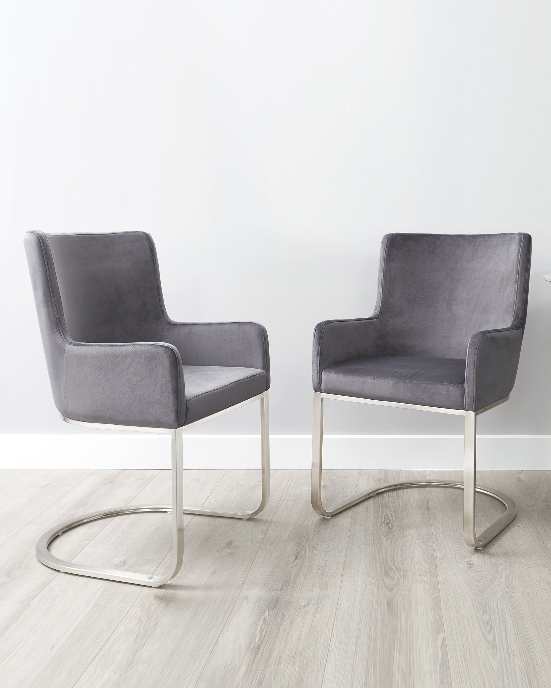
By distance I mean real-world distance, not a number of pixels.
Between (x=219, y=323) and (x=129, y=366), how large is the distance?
54 cm

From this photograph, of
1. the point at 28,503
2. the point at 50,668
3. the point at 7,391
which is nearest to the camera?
the point at 50,668

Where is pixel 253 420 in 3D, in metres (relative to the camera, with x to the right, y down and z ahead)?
(-0.09, 0.32, 2.59)

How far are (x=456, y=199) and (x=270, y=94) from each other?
84 cm

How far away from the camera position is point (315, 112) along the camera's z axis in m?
2.43

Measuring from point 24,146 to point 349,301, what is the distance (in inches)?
57.5

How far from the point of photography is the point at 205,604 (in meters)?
1.48

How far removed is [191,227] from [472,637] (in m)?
1.79

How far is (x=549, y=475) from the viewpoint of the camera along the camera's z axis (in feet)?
7.95

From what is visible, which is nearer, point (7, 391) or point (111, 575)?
point (111, 575)

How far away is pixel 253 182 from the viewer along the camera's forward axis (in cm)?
248

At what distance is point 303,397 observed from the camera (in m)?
2.57

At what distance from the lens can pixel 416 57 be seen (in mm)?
2373

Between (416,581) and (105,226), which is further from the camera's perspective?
(105,226)

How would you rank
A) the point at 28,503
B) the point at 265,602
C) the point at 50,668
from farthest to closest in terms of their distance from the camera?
the point at 28,503, the point at 265,602, the point at 50,668

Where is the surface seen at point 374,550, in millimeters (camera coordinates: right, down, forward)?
(281, 589, 1771)

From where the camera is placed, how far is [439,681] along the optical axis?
1187mm

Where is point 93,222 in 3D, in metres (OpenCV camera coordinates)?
(-0.74, -0.50, 2.54)

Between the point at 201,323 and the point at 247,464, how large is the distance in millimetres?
767

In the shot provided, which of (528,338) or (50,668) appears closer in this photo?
(50,668)

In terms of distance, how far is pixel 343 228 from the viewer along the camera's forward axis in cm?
247

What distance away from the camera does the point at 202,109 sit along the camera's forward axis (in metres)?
2.47

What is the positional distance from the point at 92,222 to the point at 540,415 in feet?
6.46
